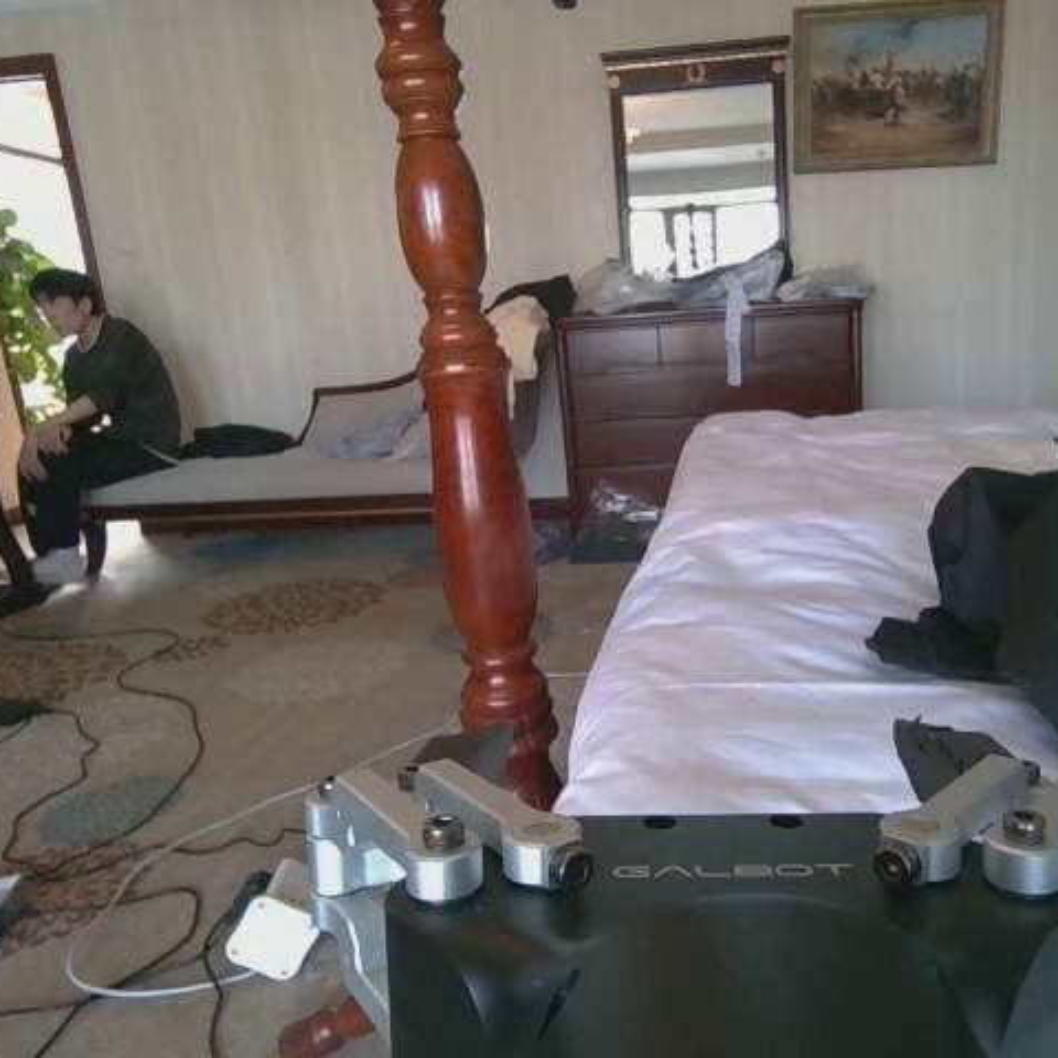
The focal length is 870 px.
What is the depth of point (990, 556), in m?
0.565
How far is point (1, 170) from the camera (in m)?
3.950
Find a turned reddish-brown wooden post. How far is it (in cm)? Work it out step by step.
Pixel: (481, 497)
Endpoints: (427, 407), (506, 397)
Size in pixels = √((506 − 427)² + (407 − 397)²) = 80 px
True size ≈ 7.5 cm
Distance = focal length × true size / size in pixels = 870 × 7.5 / 80 = 81.6 cm
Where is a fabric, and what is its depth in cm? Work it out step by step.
Pixel: (117, 373)
Endpoints: (111, 417), (158, 353)
Size in pixels = √((158 − 111)² + (417 − 353)²) = 79 px
True size ≈ 30.5 cm
Distance = focal length × true size / size in pixels = 870 × 30.5 / 79 = 335.9 cm
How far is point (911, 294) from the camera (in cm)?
367.5
